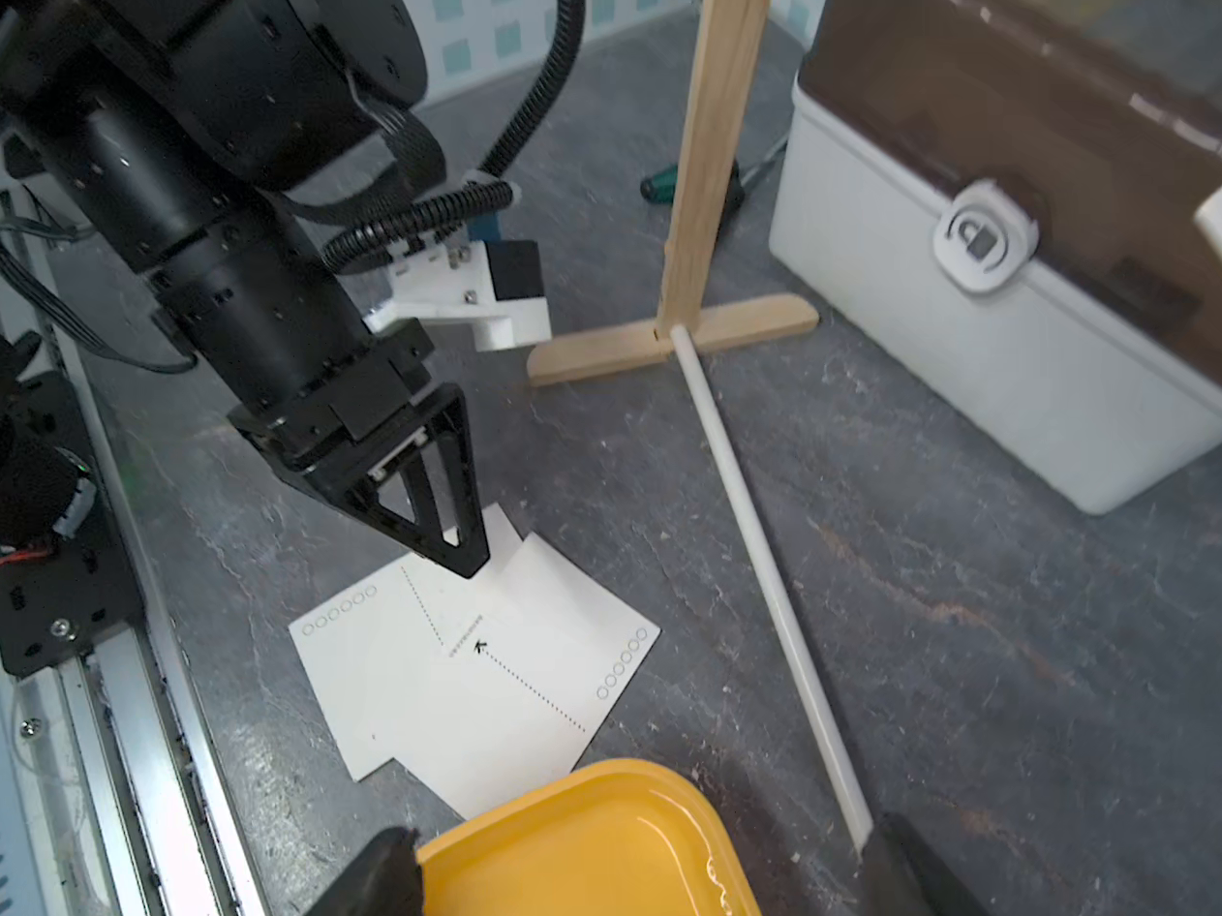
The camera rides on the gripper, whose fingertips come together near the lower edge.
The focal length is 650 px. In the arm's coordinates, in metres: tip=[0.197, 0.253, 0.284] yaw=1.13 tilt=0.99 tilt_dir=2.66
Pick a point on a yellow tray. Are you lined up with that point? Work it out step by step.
Yellow tray: at (592, 878)
Spot straight below the gripper: (603, 900)
Gap right in the image: about -0.007 m
Gap up in the image: about 0.009 m
Image right, in the arm's axes = (cos(yaw), sin(yaw)) = (cos(1.13), sin(1.13)) = (0.427, 0.904)
Image up, in the arm's axes = (-sin(yaw), cos(yaw)) = (-0.904, 0.427)
Move = gap right * image right + gap up * image up = -0.007 * (0.427, 0.904) + 0.009 * (-0.904, 0.427) = (-0.011, -0.002) m
New position = tip + move = (0.197, 0.253) + (-0.011, -0.002) = (0.186, 0.251) m
Distance to move = sqrt((-0.011)^2 + (-0.002)^2) = 0.011 m
Lined up (within 0.02 m)? 0.011 < 0.02, so yes
